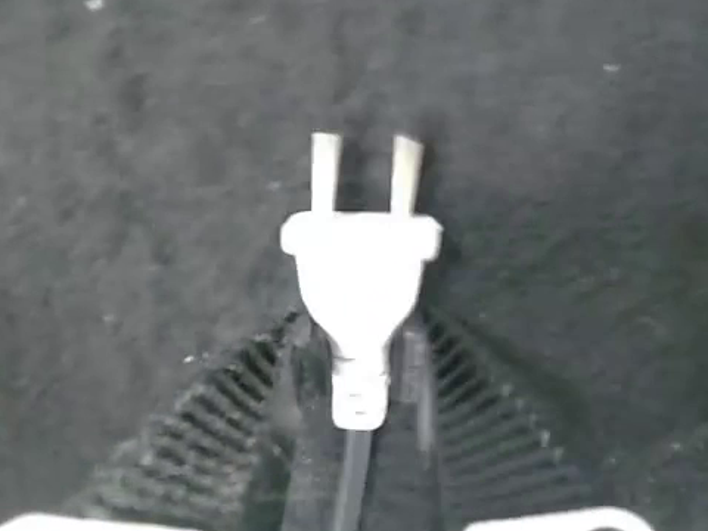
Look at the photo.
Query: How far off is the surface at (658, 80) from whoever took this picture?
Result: 9.9 centimetres
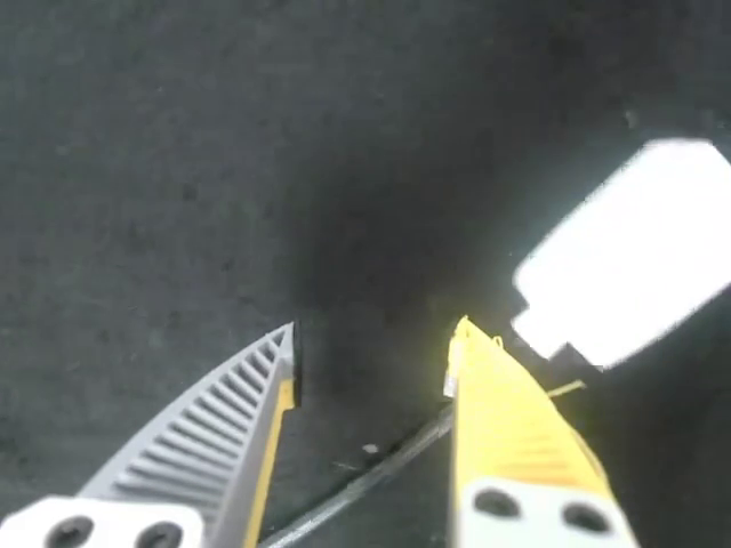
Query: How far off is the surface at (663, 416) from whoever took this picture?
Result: 14.7 centimetres
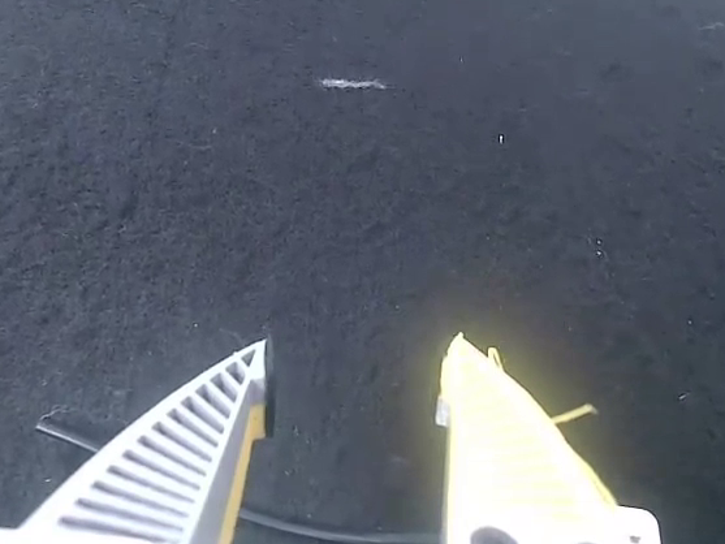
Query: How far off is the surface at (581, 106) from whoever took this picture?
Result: 29.3 centimetres
